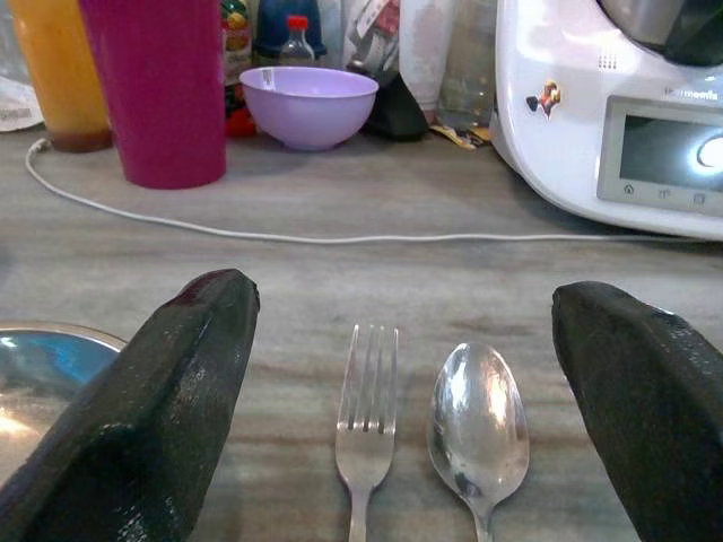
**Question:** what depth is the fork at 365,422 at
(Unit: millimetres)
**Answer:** 184 millimetres

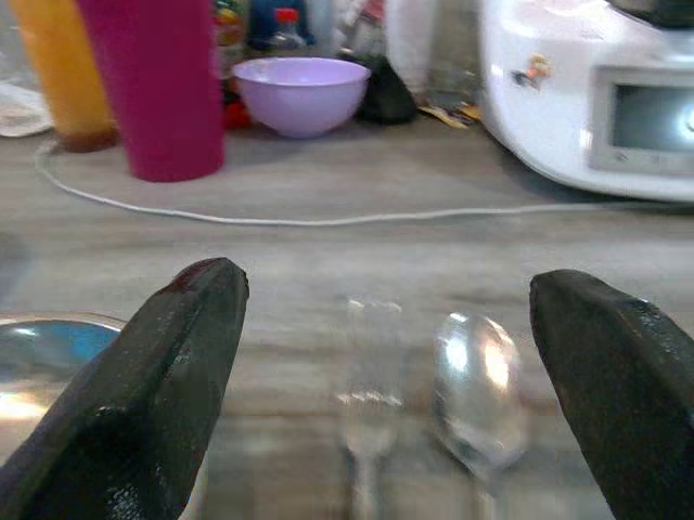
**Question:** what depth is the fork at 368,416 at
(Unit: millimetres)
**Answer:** 176 millimetres

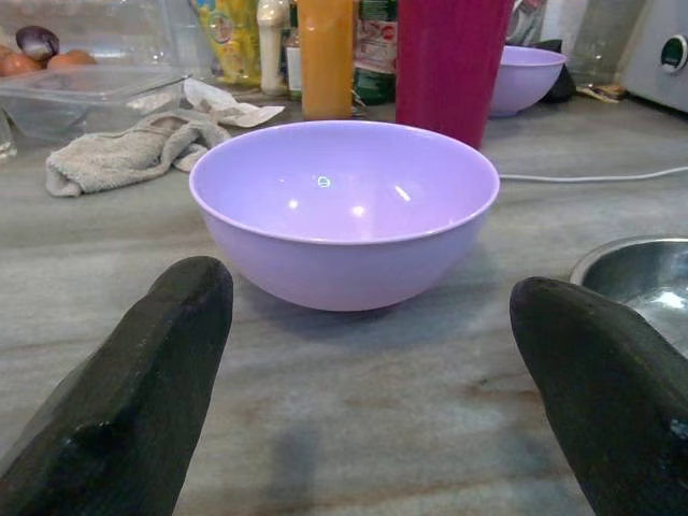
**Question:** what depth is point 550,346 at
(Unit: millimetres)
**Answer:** 85 millimetres

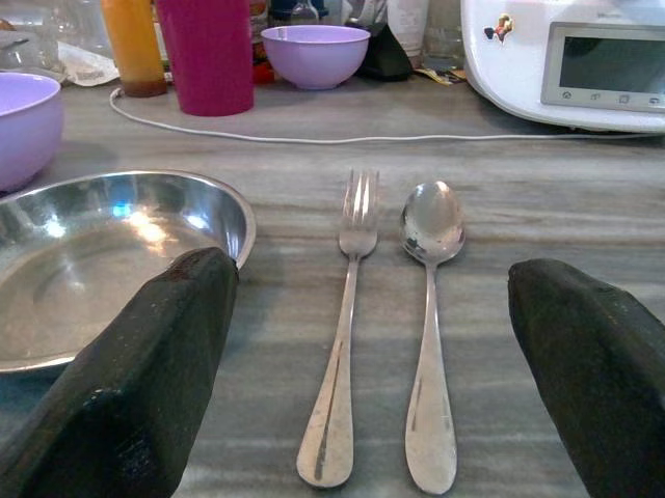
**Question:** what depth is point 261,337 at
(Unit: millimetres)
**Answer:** 195 millimetres

